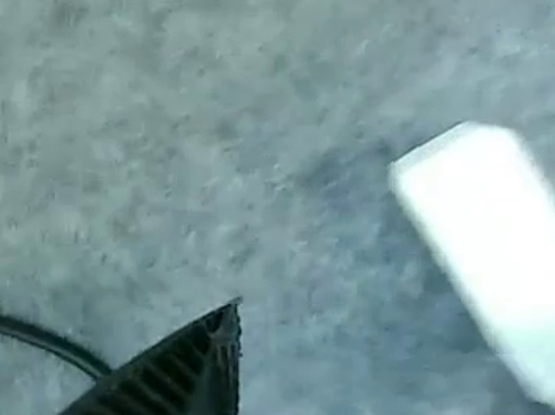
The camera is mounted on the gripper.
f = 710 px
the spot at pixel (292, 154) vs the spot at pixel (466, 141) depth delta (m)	0.035
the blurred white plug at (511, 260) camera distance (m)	0.117
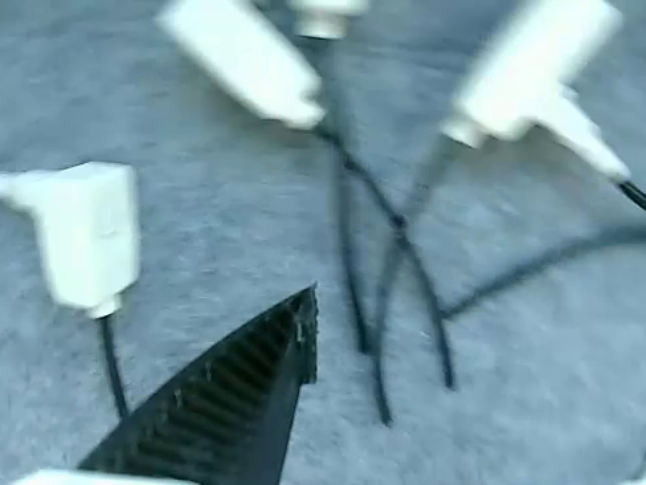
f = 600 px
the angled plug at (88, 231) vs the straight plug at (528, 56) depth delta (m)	0.036
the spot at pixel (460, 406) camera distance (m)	0.244
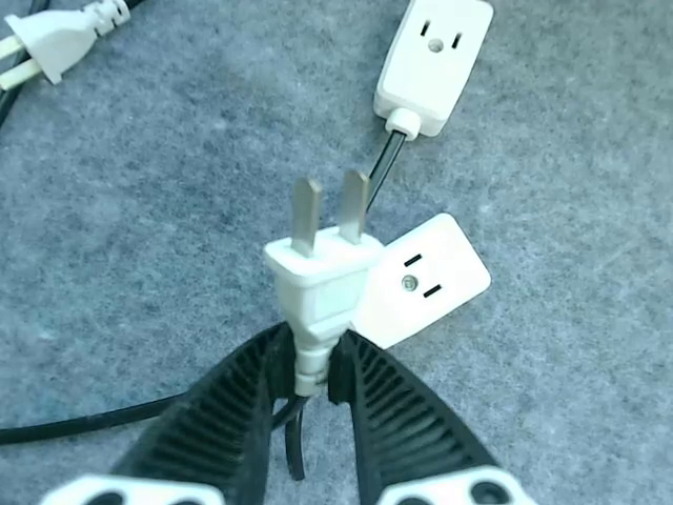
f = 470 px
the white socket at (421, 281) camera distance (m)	0.153
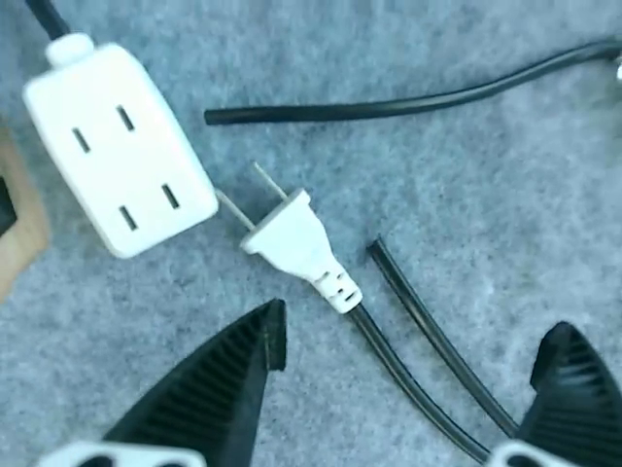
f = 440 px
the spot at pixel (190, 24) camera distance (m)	0.119
